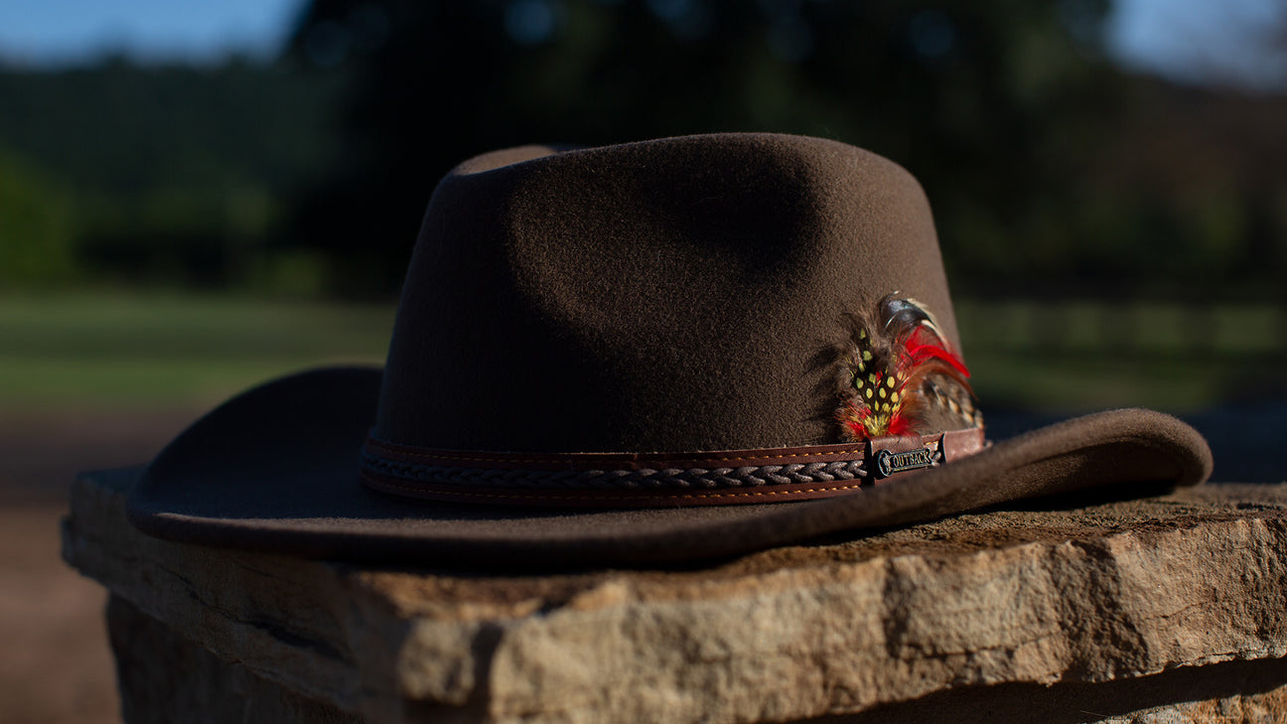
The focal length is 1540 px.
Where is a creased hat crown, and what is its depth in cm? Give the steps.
Location: (647, 294)
Edge pixels: (390, 351), (930, 237)
Apparent span = sqrt((930 - 390)**2 + (351 - 237)**2) = 552 px
Physical span ~ 17.7 cm
Depth = focal length * physical span / apparent span = 1540 * 17.7 / 552 = 49.4 cm
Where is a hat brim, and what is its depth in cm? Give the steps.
Location: (329, 514)
Edge pixels: (127, 499), (1209, 468)
Apparent span = sqrt((1209 - 127)**2 + (499 - 468)**2) = 1082 px
Physical span ~ 33.8 cm
Depth = focal length * physical span / apparent span = 1540 * 33.8 / 1082 = 48.1 cm
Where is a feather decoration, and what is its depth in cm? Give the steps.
Location: (901, 375)
Edge pixels: (862, 315), (934, 430)
Apparent span = sqrt((934 - 862)**2 + (430 - 315)**2) = 136 px
Physical span ~ 4.4 cm
Depth = focal length * physical span / apparent span = 1540 * 4.4 / 136 = 49.8 cm
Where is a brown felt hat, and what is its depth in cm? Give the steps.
Location: (646, 373)
Edge pixels: (144, 475), (1187, 428)
Apparent span = sqrt((1187 - 144)**2 + (475 - 428)**2) = 1044 px
Physical span ~ 33.3 cm
Depth = focal length * physical span / apparent span = 1540 * 33.3 / 1044 = 49.1 cm
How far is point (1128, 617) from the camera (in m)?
0.467
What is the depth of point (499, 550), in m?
0.432
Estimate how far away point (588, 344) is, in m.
0.480
